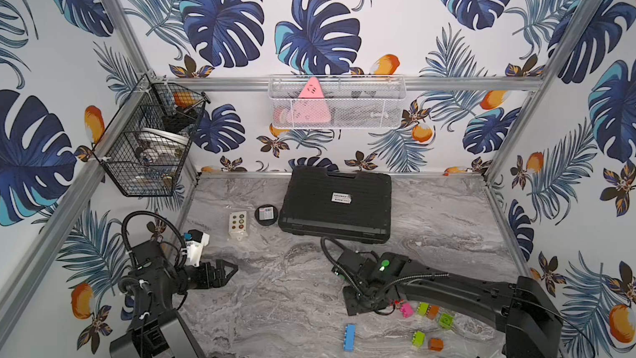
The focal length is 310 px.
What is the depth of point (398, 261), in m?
0.594
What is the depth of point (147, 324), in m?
0.447
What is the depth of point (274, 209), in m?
1.110
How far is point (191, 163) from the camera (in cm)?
122.5
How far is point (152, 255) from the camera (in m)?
0.684
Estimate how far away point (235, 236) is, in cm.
104.3
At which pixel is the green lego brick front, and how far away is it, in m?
(418, 339), 0.826 m
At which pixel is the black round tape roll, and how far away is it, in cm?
(266, 215), 109.0 cm
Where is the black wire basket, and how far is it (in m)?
(145, 154), 0.847 m
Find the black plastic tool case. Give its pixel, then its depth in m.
(313, 197), 1.069 m
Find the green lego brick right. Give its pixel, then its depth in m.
(446, 320), 0.865 m
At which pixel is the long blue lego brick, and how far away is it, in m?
(349, 334), 0.828 m
